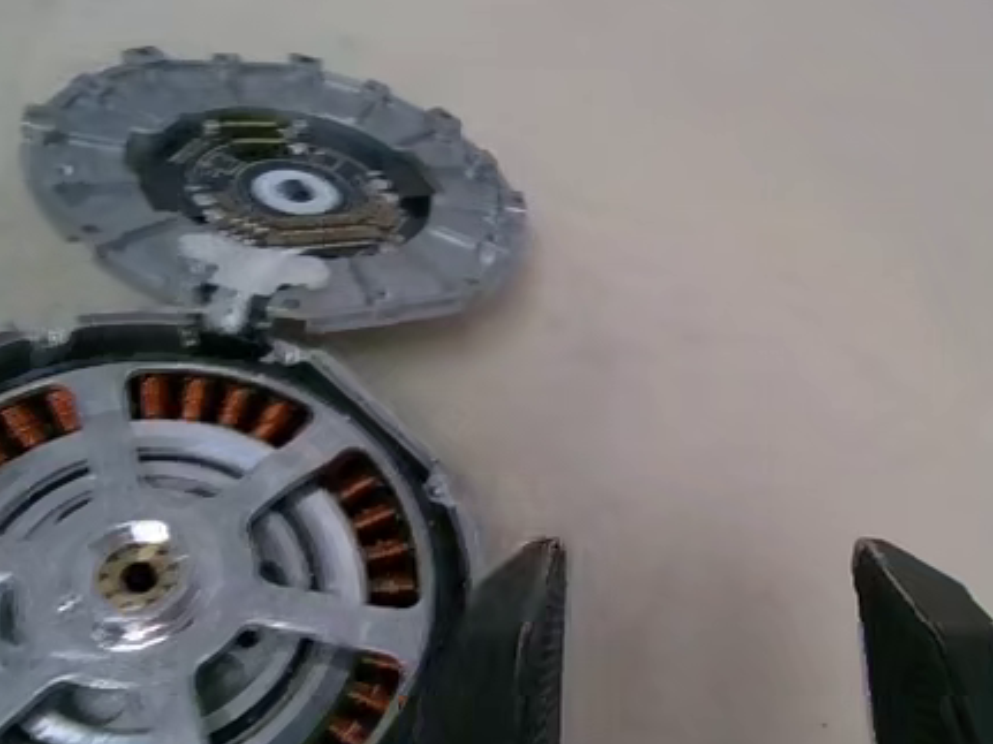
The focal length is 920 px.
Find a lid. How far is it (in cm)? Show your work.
Location: (247, 190)
Opposite edges: (28, 181), (525, 204)
Span in pixels = √((525 - 28)² + (204 - 181)²) = 498 px
Actual span ≈ 8.4 cm
Distance = focal length · actual span / span in pixels = 920 · 8.4 / 498 = 15.5 cm
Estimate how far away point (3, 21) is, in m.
0.181
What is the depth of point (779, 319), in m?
0.208
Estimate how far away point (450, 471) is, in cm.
15.4
